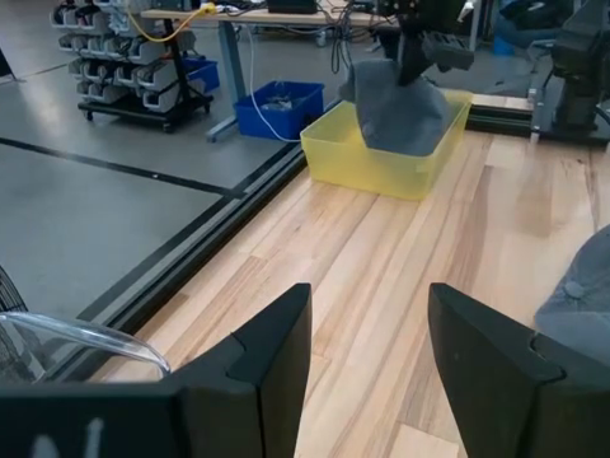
What distance separates the bin located at (362, 162) from the camera? In inches, please.
Answer: Approx. 20.8 inches
Estimate how far from the lens the spot at pixel (76, 46) is. In inches, please.
Answer: Approx. 124.2 inches
How much distance separates the camera from the spot at pixel (366, 104)? In inches, please.
Answer: Approx. 22.3 inches
The spot at pixel (350, 169) or the spot at pixel (496, 143), which one's closer?
Answer: The spot at pixel (350, 169)
Report the depth value at the spot at pixel (558, 205). In inches, please.
Answer: Approx. 19.4 inches
